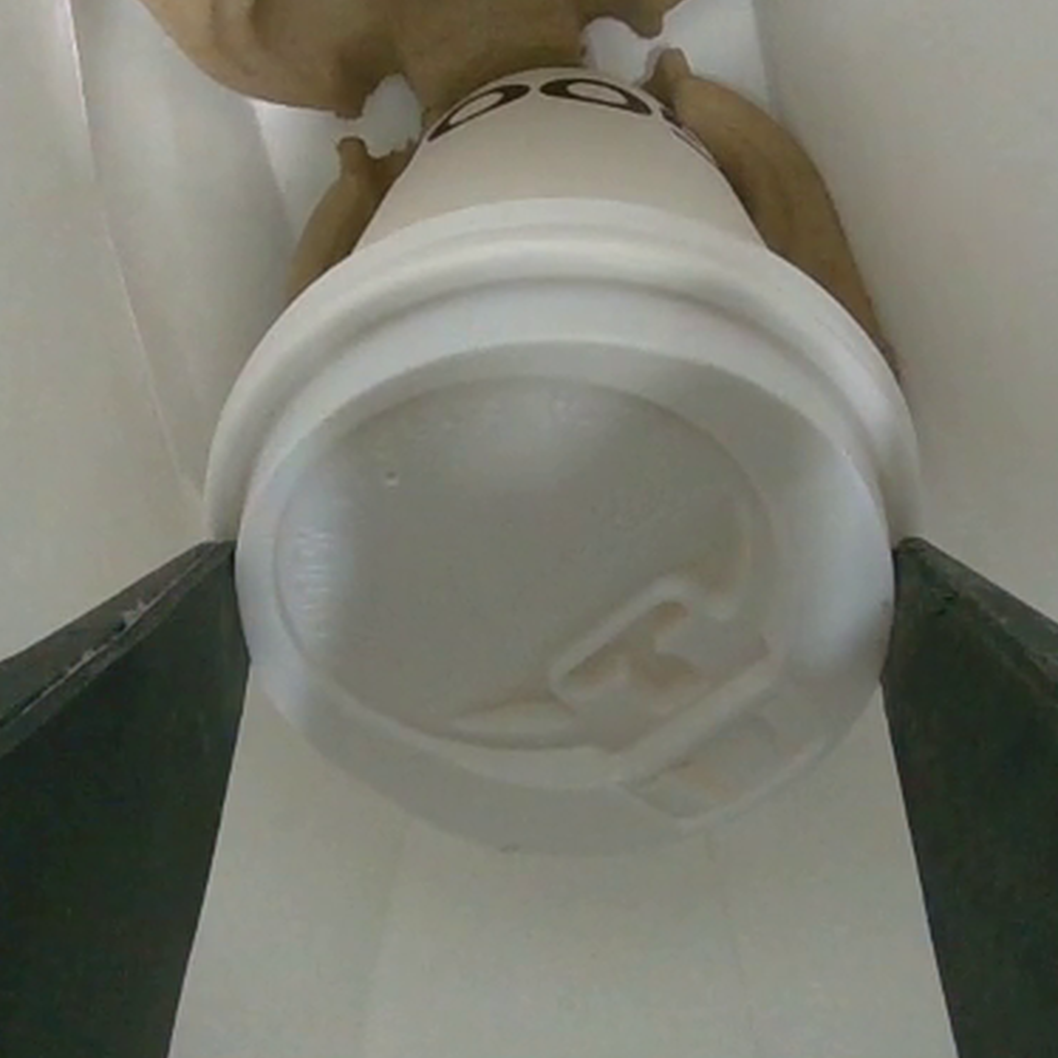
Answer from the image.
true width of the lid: 8 centimeters.
